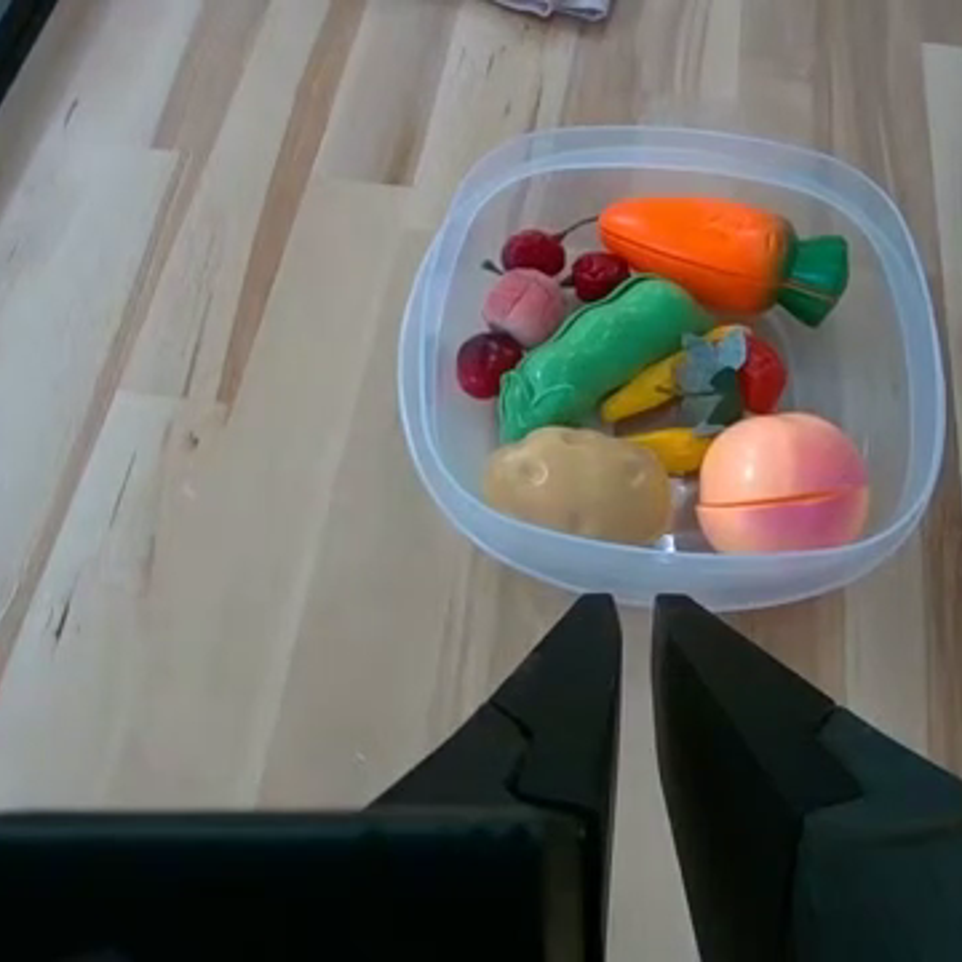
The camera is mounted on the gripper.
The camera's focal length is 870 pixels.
Going from the top of the image toward the bottom, which do you get to later: the tan potato or the orange carrot?
(A) the orange carrot
(B) the tan potato
(B) the tan potato
Which way should the gripper drift, right or left, to bump into the orange carrot?
(A) left
(B) right
(B) right
